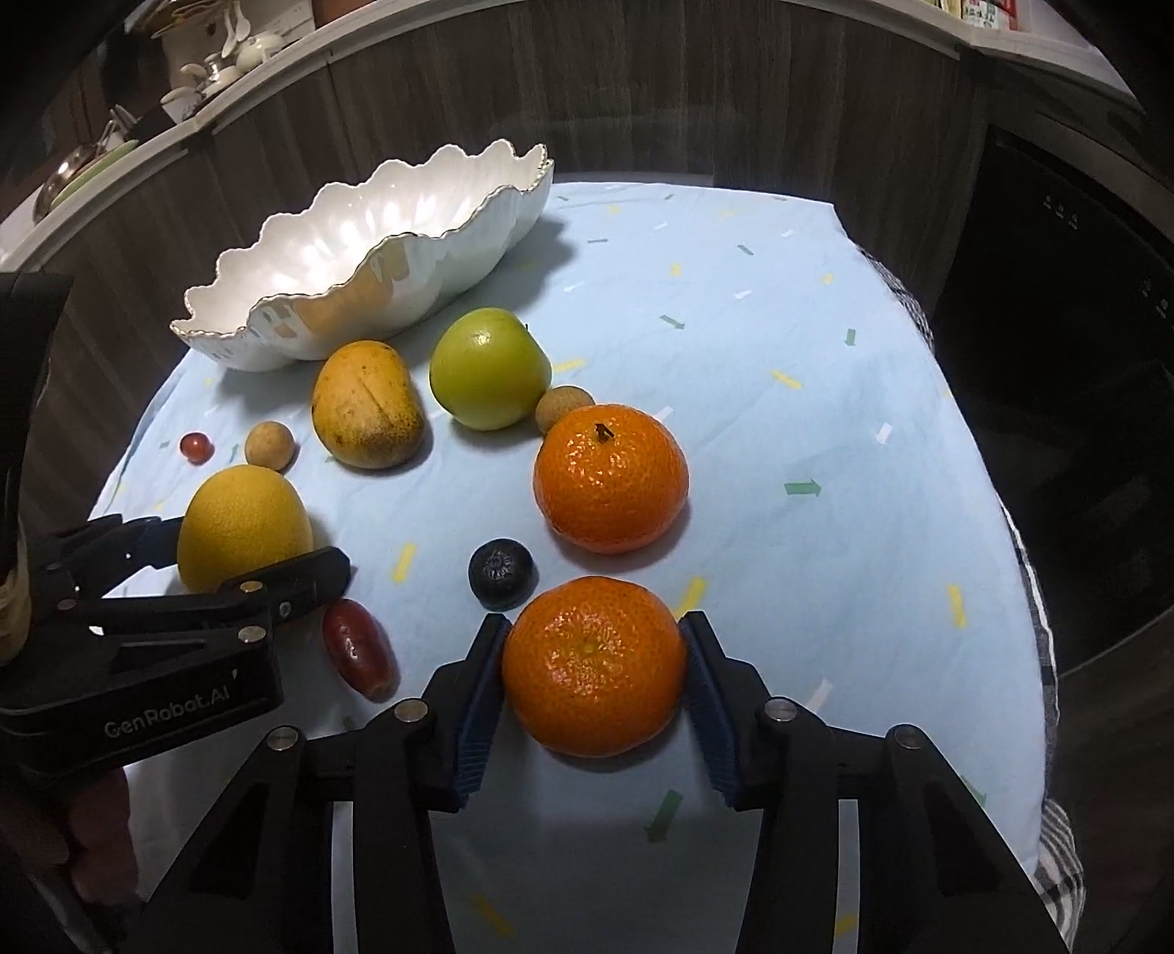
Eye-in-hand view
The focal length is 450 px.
<question>Say which is nearer to the lens: the green fruit @ x=486, y=372 or the pale blue cloth @ x=874, y=594.</question>
<answer>pale blue cloth</answer>
<question>Measure the width of the blueberry @ x=503, y=574 from the image. Report lengths in centimeters. No need to be exact.</question>
<answer>2</answer>
<question>Give me the direct distance from the pale blue cloth @ x=874, y=594 to the blueberry @ x=503, y=574. Report lengths in centimeters. No need to be exact.</question>
<answer>12</answer>
